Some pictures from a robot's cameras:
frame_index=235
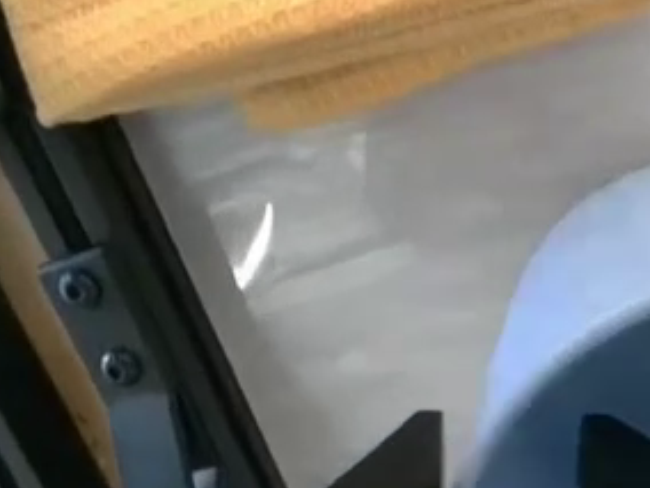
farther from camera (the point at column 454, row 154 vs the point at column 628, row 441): the point at column 454, row 154
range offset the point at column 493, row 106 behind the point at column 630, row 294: 93 millimetres
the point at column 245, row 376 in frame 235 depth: 207 millimetres
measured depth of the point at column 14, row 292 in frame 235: 220 millimetres
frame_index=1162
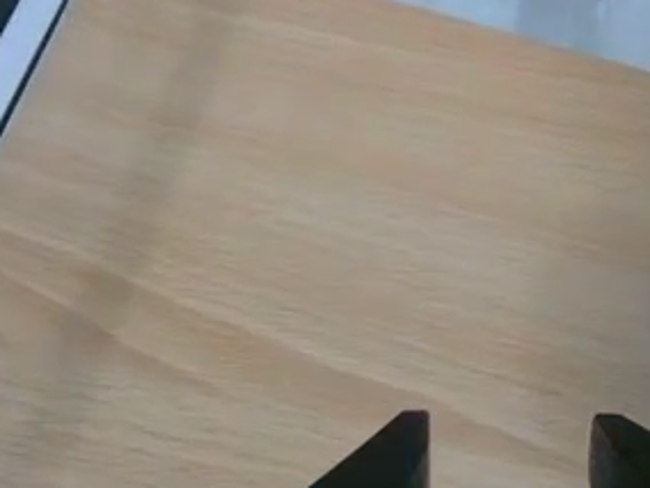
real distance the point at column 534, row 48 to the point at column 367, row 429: 149 millimetres
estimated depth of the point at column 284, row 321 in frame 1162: 213 millimetres
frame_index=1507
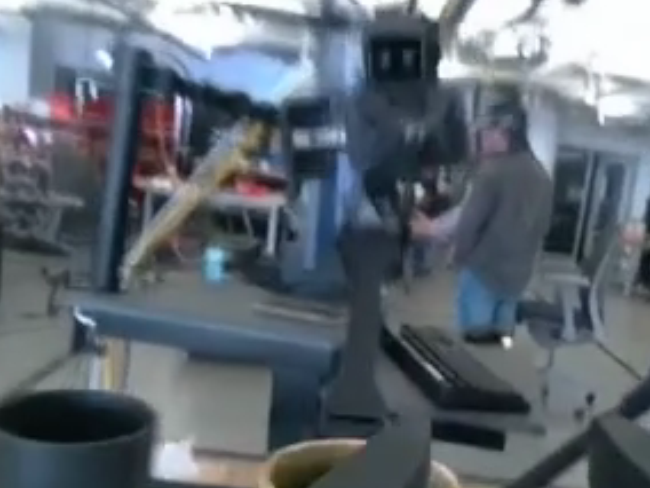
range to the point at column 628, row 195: 3591 millimetres
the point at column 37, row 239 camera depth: 4174 millimetres
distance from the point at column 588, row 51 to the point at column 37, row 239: 2943 millimetres
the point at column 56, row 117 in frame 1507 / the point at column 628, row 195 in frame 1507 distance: 2939 millimetres
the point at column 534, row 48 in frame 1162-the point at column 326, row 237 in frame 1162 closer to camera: the point at column 326, row 237 in frame 1162
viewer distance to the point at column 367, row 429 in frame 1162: 200 millimetres
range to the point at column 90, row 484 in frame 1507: 345 millimetres
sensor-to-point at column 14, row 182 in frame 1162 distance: 227 millimetres
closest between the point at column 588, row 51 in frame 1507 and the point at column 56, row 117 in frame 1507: the point at column 588, row 51 in frame 1507
